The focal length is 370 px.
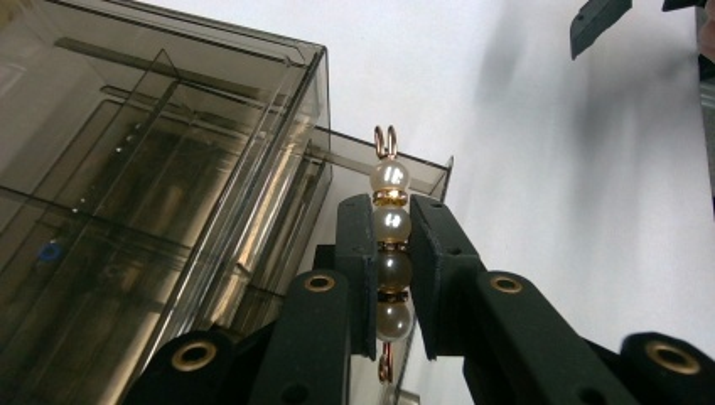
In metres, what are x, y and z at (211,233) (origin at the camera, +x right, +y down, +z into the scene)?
(-0.042, 0.009, 0.104)

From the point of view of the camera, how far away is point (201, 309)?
9.8cm

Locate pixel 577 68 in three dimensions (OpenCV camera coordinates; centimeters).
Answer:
(16.9, -10.3, 27.9)

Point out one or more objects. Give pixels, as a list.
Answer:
- box wall [171,169]

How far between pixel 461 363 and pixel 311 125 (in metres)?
0.144

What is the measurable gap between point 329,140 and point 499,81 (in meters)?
0.165

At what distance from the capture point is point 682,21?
1.003ft

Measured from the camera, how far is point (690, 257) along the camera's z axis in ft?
0.731

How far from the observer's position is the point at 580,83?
0.273m

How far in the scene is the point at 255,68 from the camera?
5.64 inches

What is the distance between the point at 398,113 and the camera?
0.254m

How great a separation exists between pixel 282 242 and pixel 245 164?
9.5 centimetres

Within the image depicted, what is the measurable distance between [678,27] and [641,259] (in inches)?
8.60

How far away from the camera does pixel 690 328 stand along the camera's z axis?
0.674 feet

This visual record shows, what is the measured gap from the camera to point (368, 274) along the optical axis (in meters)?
0.076

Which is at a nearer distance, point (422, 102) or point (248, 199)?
point (248, 199)

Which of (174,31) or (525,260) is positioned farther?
(525,260)

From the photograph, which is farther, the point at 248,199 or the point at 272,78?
the point at 272,78
